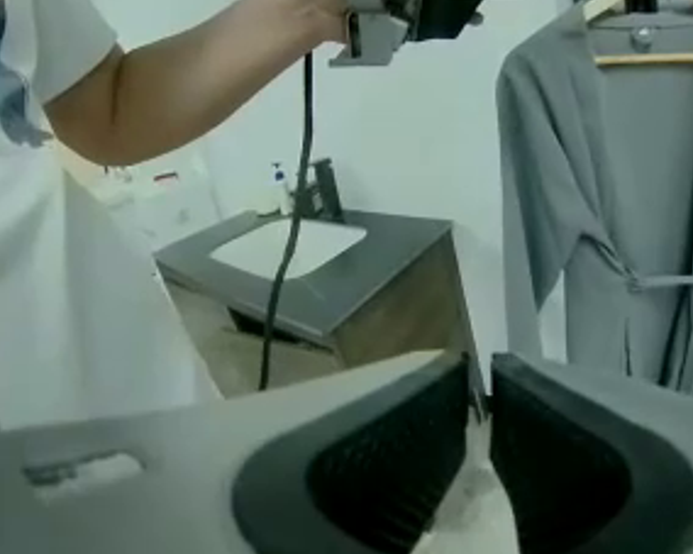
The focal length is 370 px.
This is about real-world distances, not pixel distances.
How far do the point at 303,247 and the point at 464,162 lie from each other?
0.458m

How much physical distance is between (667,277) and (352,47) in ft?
1.776

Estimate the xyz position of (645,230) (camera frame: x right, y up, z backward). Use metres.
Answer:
(0.420, 0.043, -0.414)

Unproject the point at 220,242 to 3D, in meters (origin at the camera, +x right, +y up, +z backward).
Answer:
(-0.365, 0.088, -1.125)

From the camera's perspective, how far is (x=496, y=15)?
23.16 inches

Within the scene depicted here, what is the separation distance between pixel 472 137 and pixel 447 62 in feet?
0.616

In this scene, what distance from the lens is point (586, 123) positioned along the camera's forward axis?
0.366 meters

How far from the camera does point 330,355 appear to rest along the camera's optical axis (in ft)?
2.269

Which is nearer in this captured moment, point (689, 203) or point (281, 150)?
point (689, 203)

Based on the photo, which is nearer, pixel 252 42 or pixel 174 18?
pixel 252 42

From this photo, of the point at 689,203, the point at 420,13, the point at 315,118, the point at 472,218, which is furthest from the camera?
the point at 315,118

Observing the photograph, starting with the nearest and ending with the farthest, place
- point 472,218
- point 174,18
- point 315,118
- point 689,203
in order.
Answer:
point 689,203 → point 472,218 → point 315,118 → point 174,18

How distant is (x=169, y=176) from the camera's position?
1.585 m

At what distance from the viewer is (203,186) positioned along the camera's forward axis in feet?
5.374

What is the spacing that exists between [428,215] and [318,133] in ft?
1.377

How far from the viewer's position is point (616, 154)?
377 mm

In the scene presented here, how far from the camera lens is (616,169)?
15.14 inches

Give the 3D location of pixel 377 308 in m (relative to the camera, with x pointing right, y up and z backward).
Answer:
(0.057, -0.062, -0.748)

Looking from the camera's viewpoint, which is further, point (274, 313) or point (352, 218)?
point (352, 218)

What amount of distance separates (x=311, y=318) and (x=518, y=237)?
0.386 metres

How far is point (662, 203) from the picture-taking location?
38.6 cm

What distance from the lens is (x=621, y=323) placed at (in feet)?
1.627

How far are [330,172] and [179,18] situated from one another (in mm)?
1032
